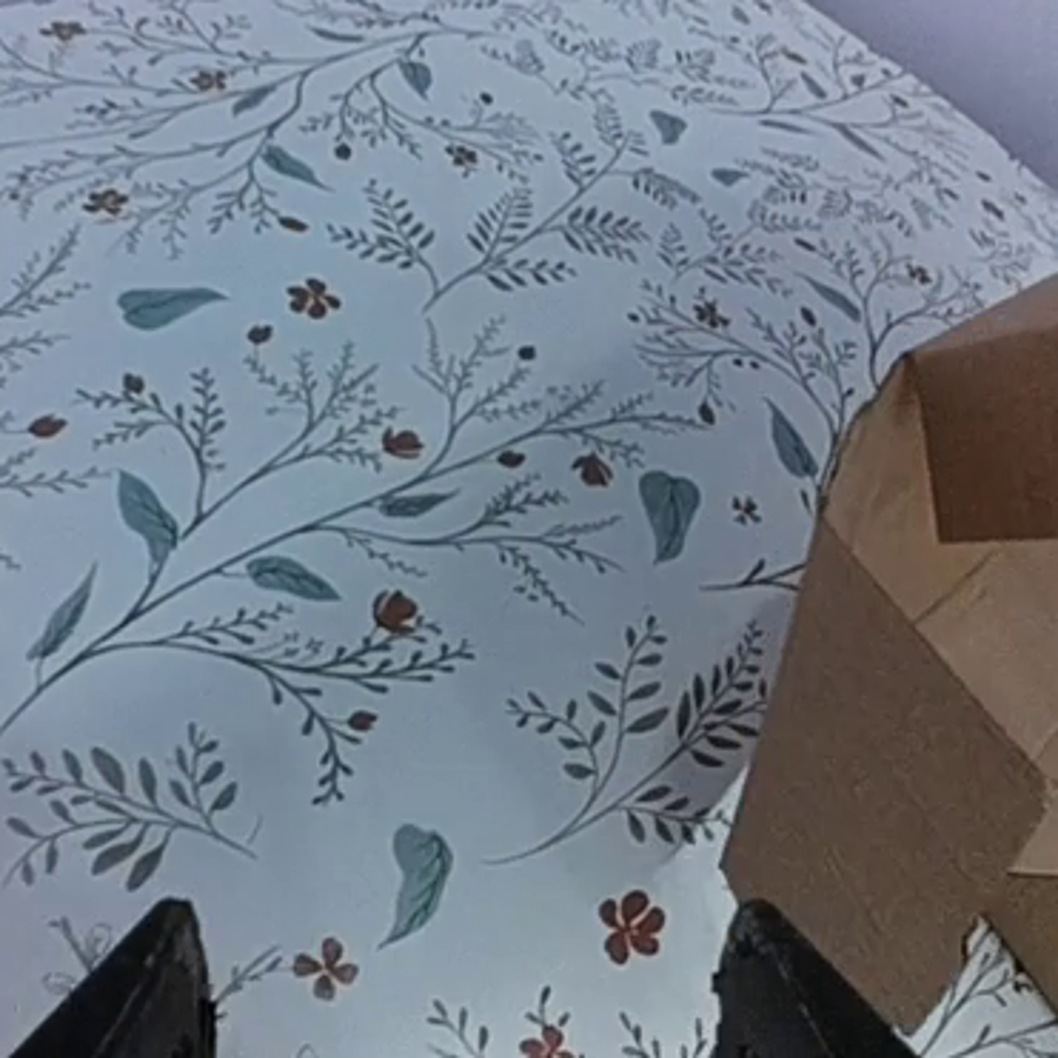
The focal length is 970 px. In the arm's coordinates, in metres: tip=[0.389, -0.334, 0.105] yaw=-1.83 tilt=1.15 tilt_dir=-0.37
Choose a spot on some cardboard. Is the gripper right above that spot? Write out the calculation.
Cardboard: at (948, 777)
Where the gripper would land: (340, 1045)
Error right in the image ≈ 0.079 m
Error up in the image ≈ 0.028 m
Image right, in the arm's axes = (cos(yaw), sin(yaw)) = (cos(-1.83), sin(-1.83)) = (-0.256, -0.967)
Image up, in the arm's axes = (-sin(yaw), cos(yaw)) = (0.967, -0.256)
Move = error right * image right + error up * image up = 0.079 * (-0.256, -0.967) + 0.028 * (0.967, -0.256) = (0.007, -0.084) m
New position = tip + move = (0.389, -0.334) + (0.007, -0.084) = (0.396, -0.418) m
Length of the move = sqrt(0.007^2 + (-0.084)^2) = 0.084 m
Lined up (within 0.02 m)? 0.084 >= 0.02, so no
